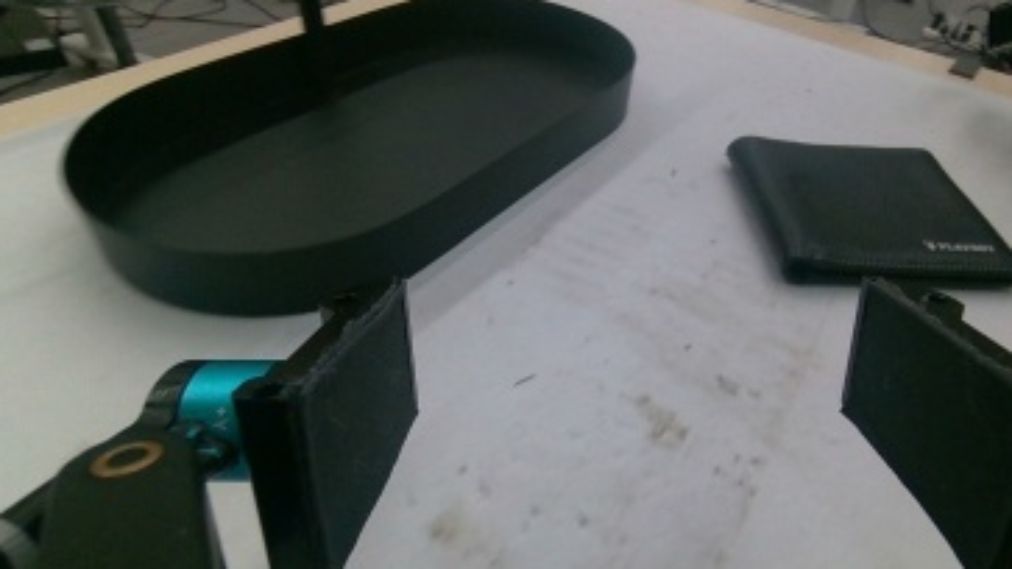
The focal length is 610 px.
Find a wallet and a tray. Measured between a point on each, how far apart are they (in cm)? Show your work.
Wallet: pixel (865, 210), depth ≈ 27.7 cm
Tray: pixel (282, 174), depth ≈ 27.5 cm
Gap across the image ≈ 26.7 cm
Depth gap = 27.7 - 27.5 = 0.2 cm
Straight-line distance = √(gap across the image² + depth gap²) = √(26.7² + 0.2²) = 26.7 cm
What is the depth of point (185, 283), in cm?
20.4
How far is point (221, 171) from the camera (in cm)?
27.3
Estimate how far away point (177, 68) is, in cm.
37.6
